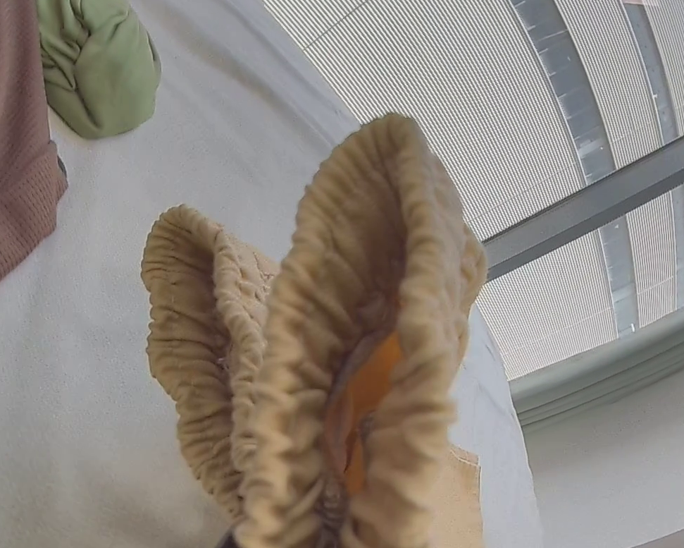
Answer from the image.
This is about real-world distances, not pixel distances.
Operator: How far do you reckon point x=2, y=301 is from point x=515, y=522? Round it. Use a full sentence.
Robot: The direct distance between point x=2, y=301 and point x=515, y=522 works out to 79 cm.
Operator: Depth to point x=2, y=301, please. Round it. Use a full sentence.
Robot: The distance from the camera to point x=2, y=301 comes out to 10 cm.
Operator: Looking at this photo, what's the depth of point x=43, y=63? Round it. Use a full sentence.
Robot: From the lens, point x=43, y=63 is about 14 cm away.
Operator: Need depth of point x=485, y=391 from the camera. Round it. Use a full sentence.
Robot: The camera sees point x=485, y=391 at a depth of 80 cm.
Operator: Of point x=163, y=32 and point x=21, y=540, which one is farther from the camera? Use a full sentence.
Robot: Checking point x=21, y=540 against point x=163, y=32, the farther from the camera turns out to be point x=163, y=32.
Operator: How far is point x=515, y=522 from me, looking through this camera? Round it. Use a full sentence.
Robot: In this image, the depth of point x=515, y=522 is roughly 57 cm.
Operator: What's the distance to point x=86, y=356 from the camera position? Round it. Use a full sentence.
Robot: The range from the camera to point x=86, y=356 is 12 cm.
